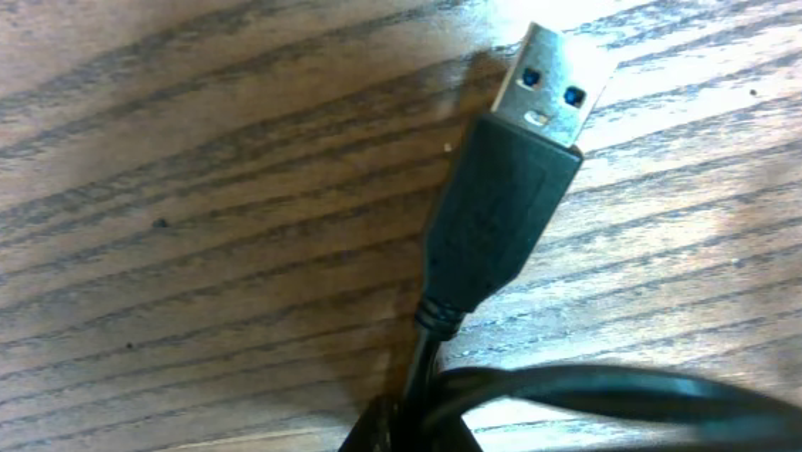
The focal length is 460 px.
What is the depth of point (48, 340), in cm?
8.6
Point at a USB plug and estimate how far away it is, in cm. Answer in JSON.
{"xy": [517, 164], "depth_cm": 6.8}
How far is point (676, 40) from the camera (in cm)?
7.4
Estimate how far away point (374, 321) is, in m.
0.089
